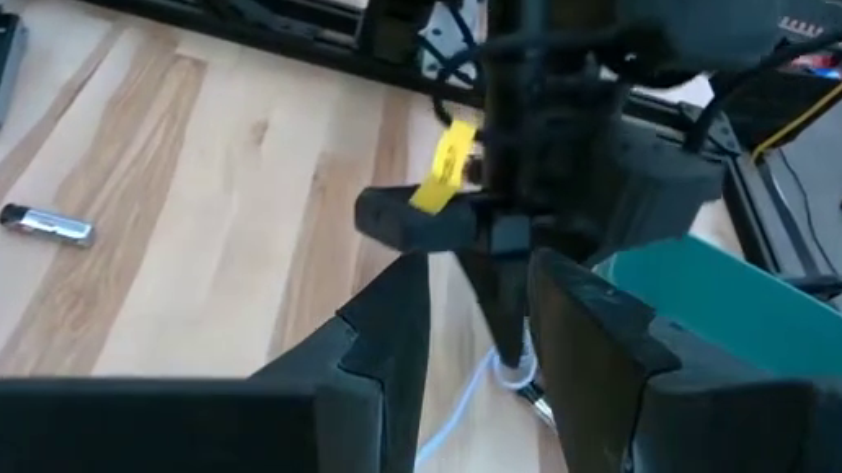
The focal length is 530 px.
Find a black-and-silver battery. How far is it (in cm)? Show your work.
Position in the image: (23, 219)
Endpoints: (0, 212), (93, 236)
Apparent size = √((93 - 0)² + (236 - 212)²) = 96 px
Physical size ≈ 5.4 cm
Depth = focal length × physical size / apparent size = 530 × 5.4 / 96 = 29.8 cm
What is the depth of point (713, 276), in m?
0.38
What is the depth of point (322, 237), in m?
0.37
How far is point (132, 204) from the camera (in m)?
0.35
